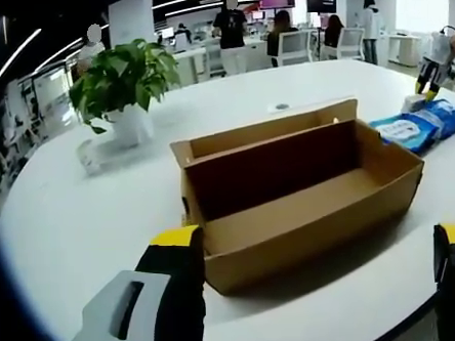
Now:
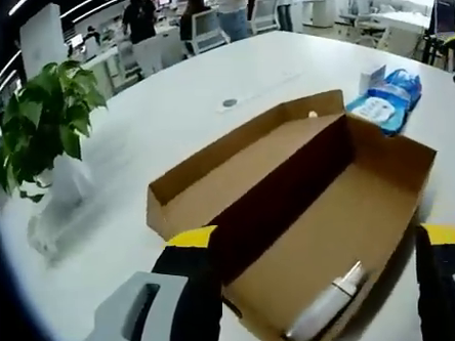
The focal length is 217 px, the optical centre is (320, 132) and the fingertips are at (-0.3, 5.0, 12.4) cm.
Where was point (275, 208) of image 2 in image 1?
[270, 176]
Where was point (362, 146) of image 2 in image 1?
[366, 152]
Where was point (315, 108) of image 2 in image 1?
[337, 115]
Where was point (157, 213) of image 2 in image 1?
[183, 153]
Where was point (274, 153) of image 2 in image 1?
[285, 136]
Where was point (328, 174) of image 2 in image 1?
[331, 170]
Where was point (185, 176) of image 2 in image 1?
[219, 144]
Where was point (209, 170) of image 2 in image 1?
[239, 145]
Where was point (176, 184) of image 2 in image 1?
[210, 148]
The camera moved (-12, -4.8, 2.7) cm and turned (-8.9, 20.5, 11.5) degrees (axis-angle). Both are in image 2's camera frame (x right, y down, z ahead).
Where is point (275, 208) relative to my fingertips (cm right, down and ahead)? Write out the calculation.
Same point in image 1: (270, 176)
Lens distortion: small
With the camera's turn undone = (270, 176) rotated by (8.9, -20.5, -11.5) degrees = (188, 164)
Shift in x = 188 - 275 = -87 px
Pixels from centre = 188 - 320 = -132 px
Depth = (focal length * move right - pixels from centre * move ahead) / shift = (217 * (-12) - (-132) * 2.7) / (-87) = (-2604 - (-356.4)) / (-87) = -2247.6 / (-87) = 25.8 cm
Right of the camera ≈ -5.7 cm
Down from the camera ≈ 9.5 cm
Offset = (right, down, depth) - fingertips = (-5.7, 9.5, 25.8) - (-0.3, 5.0, 12.4) = (-5.4, 4.5, 13.4) cm
Would the fingertips close on that exact spot? no
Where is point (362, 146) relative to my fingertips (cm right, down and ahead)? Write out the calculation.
Same point in image 1: (366, 152)
Lens distortion: small
With the camera's turn undone = (366, 152) rotated by (8.9, -20.5, -11.5) degrees = (287, 116)
Shift in x = 287 - 362 = -75 px
Pixels from centre = 287 - 320 = -33 px
Depth = (focal length * move right - pixels from centre * move ahead) / shift = (217 * (-12) - (-33) * 2.7) / (-75) = (-2604 - (-89.1)) / (-75) = -2514.9 / (-75) = 33.5 cm
Right of the camera = (x - centre x) * depth / focal length = (362 - 320) * 33.5 / 217 = 6.5 cm
Down from the camera = (y - centre y) * depth / focal length = (146 - 132) * 33.5 / 217 = 2.2 cm
Offset = (right, down, depth) - fingertips = (6.5, 2.2, 33.5) - (-0.3, 5.0, 12.4) = (6.8, -2.8, 21.1) cm
Would the fingertips close on that exact spot? no
